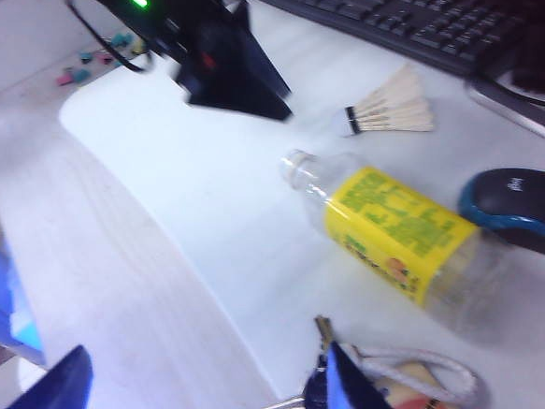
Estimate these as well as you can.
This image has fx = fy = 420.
Q1. If this photo were printed on thin paper and viewed from the front, which side would the bottle at pixel (395,226) be on, right or left?
A1. right

Q2. Sweeping your gaze down the frame from its upper edge, which would you notice first, the keys at pixel (318,387) or the bottle at pixel (395,226)?
A2. the bottle

Q3. Seen from the wrist camera, if the bottle at pixel (395,226) were carried over to a box held by the gripper, which way would the bottle at pixel (395,226) move, left or right?
A3. left

